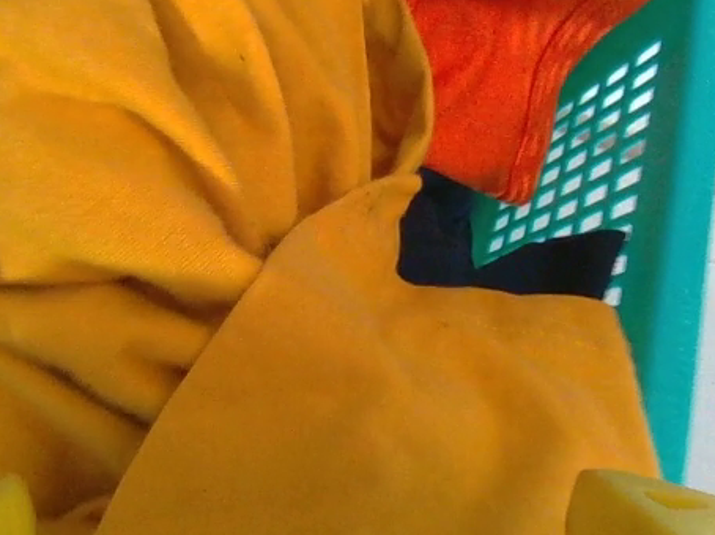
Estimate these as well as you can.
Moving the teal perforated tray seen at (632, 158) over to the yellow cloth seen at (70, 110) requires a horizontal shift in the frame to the left.
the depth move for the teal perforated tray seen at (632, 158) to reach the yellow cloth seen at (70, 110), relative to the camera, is closer
